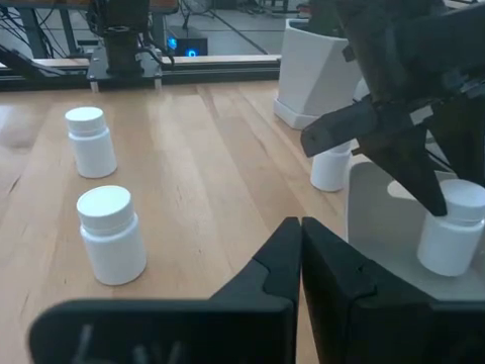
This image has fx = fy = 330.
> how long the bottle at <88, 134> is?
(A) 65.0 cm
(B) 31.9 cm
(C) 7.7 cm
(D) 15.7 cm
C
